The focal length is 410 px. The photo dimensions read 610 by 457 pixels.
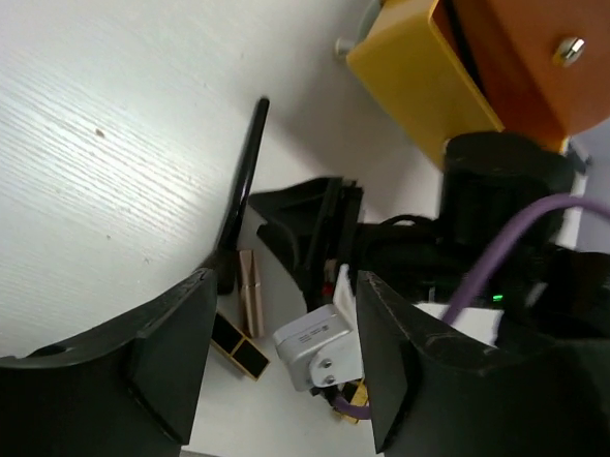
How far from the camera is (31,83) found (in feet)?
0.928

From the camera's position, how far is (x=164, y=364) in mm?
93

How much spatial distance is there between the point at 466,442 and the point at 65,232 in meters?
0.308

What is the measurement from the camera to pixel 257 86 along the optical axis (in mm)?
393

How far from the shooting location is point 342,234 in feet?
0.919

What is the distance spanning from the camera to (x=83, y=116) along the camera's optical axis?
30.1 cm

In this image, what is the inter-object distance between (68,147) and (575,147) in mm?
974

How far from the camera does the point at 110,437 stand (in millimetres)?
68

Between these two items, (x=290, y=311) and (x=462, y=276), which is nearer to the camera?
(x=462, y=276)

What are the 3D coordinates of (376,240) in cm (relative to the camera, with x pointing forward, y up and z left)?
(28.4, -0.8, -5.0)

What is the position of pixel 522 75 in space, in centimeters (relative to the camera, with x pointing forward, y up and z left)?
(37.5, 14.0, -20.0)

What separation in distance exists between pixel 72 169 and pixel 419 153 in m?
0.403

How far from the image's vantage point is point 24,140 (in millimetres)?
279

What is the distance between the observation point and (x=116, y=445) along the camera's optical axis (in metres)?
0.071

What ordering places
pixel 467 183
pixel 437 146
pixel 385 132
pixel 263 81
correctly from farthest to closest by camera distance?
pixel 385 132 → pixel 263 81 → pixel 437 146 → pixel 467 183

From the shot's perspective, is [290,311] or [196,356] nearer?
[196,356]

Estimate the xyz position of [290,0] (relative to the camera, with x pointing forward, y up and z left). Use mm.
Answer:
(418, 235, 15)

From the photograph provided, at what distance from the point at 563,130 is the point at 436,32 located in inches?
8.18

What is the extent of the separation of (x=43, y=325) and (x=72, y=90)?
172 mm

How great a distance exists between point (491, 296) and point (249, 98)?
0.272 meters

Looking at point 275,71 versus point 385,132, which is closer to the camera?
point 275,71

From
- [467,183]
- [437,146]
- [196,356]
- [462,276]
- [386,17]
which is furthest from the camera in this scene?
[437,146]

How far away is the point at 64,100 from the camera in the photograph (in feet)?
0.967
